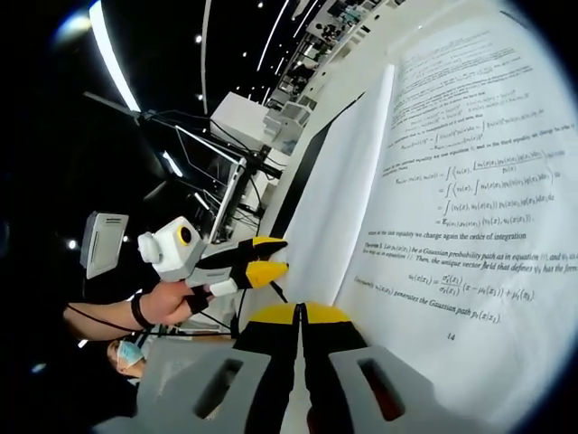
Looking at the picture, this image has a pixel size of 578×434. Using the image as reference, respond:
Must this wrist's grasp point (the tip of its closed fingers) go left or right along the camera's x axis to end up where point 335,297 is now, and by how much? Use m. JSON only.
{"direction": "right", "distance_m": 0.021}

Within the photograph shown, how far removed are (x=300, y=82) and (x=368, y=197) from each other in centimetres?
521.6

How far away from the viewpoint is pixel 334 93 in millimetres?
462

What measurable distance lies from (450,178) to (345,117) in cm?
25.1

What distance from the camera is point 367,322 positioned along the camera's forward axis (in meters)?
0.081

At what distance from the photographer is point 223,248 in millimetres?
267

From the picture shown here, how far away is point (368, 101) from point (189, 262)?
12.20 inches

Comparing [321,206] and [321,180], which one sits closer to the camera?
[321,206]

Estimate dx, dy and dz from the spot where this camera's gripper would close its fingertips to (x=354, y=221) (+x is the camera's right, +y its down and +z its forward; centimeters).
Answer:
(3.8, -6.2, 0.7)

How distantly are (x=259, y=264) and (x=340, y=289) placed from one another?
126 millimetres

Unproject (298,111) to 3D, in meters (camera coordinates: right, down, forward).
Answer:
(0.031, -1.818, 2.801)

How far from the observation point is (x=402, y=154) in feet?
0.349

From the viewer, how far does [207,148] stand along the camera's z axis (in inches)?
19.39

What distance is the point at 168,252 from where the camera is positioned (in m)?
0.195

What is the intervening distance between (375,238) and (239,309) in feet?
1.158

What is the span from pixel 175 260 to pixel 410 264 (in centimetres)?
23.4

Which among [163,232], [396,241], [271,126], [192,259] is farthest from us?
[271,126]

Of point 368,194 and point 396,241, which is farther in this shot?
point 368,194

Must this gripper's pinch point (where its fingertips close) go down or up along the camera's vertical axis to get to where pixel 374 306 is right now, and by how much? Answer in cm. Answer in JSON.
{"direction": "up", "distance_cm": 2.0}

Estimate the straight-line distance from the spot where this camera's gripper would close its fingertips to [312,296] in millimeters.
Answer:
18

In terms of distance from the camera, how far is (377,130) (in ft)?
0.482

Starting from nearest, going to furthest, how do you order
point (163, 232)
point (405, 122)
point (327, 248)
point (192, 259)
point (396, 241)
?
point (396, 241)
point (405, 122)
point (327, 248)
point (163, 232)
point (192, 259)

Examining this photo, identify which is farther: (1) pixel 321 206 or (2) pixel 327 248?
(1) pixel 321 206

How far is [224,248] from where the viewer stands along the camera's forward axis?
26.6cm

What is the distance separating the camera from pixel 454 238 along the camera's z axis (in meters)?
0.057

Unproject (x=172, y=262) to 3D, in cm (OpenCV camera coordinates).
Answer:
(-15.2, 5.1, 19.5)

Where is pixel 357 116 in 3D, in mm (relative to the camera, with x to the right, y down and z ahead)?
(81, -140, 218)
